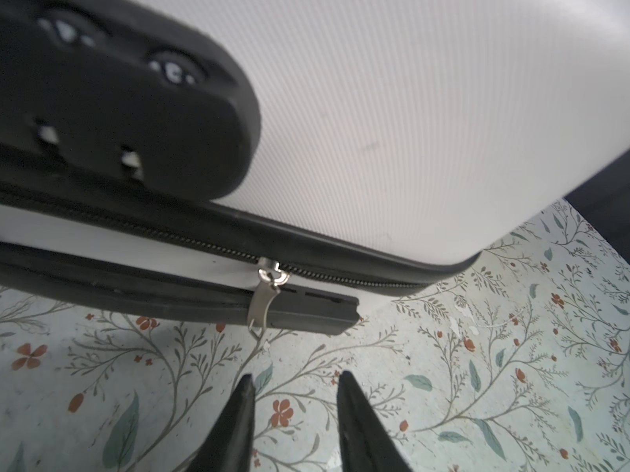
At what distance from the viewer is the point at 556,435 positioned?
0.809 feet

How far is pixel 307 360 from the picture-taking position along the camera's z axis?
194 millimetres

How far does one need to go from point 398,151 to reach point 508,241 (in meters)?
0.394

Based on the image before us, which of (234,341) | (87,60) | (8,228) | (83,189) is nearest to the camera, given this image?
(87,60)

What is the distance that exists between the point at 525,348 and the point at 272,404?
26.8 cm

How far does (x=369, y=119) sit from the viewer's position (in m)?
0.062

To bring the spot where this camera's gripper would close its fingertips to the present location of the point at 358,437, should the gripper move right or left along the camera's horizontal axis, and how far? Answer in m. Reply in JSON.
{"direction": "right", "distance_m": 0.018}

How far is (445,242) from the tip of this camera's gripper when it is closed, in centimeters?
7.2

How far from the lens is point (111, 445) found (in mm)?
131

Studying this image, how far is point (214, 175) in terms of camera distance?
5.7cm

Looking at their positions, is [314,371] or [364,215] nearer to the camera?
[364,215]

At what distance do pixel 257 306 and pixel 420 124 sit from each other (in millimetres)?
86

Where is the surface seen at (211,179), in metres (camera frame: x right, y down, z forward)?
(-0.023, -0.012, 0.058)

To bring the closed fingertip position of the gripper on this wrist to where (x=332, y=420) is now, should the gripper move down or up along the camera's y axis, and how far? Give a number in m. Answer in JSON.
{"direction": "down", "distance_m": 0.066}

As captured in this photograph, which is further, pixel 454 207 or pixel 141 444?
pixel 141 444

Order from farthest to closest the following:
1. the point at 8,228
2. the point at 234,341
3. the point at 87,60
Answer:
the point at 234,341
the point at 8,228
the point at 87,60

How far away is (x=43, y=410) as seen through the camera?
127mm

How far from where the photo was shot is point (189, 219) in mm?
77

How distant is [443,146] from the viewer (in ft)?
0.223

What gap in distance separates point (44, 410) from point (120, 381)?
0.034 metres

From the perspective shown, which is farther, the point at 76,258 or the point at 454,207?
the point at 76,258

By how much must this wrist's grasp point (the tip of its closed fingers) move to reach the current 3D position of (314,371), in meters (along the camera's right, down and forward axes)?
(0.006, 0.040, 0.098)

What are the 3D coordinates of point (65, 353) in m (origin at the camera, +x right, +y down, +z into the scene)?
(-0.143, 0.063, 0.141)

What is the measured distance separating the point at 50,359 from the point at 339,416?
16.3 cm

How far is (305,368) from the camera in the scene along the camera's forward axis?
190 millimetres

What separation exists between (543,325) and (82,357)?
0.429 meters

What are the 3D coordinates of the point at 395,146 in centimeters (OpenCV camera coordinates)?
(2.0, -2.1, 6.7)
